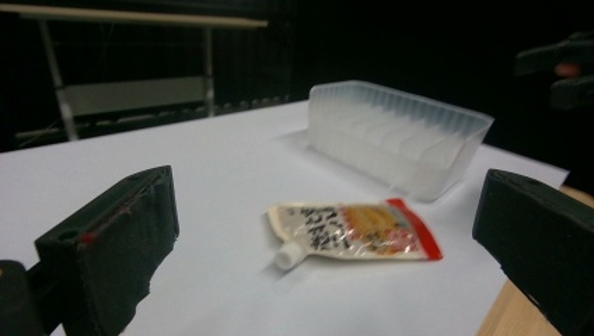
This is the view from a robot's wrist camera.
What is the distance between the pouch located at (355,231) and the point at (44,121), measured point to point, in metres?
1.989 metres.
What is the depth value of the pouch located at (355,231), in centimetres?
29.1 centimetres.
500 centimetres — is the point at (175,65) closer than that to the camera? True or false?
True.
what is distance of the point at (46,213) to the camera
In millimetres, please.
295 millimetres.
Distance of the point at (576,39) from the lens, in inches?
12.6 inches.
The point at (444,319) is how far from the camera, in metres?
0.234 metres.
